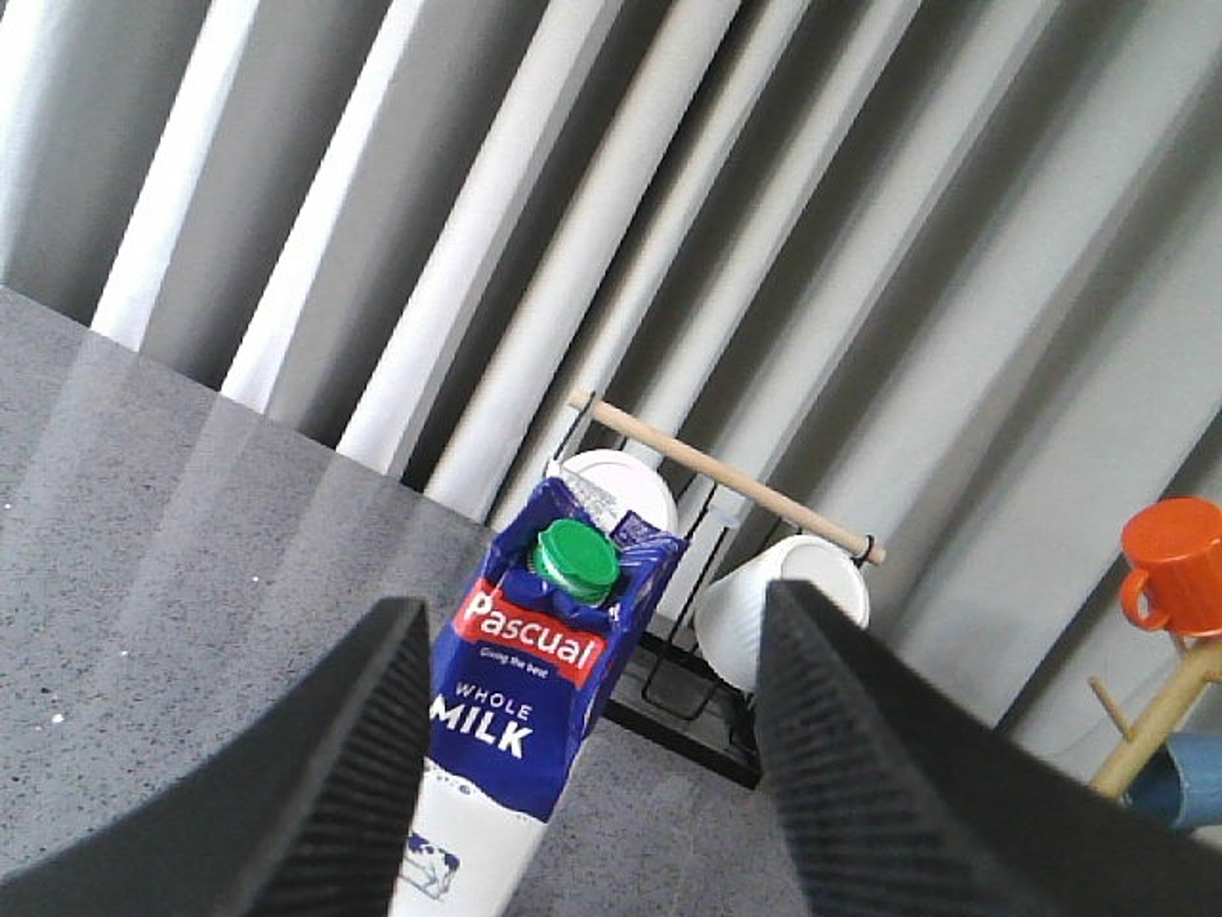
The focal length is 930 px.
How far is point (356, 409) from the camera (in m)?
0.841
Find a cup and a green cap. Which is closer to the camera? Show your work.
Cup: pixel (1173, 539), depth ~ 64.3 cm
Green cap: pixel (575, 554), depth ~ 32.8 cm
Depths: 32.8 < 64.3
Closer: green cap
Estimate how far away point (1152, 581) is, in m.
0.649
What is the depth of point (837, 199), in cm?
75.7
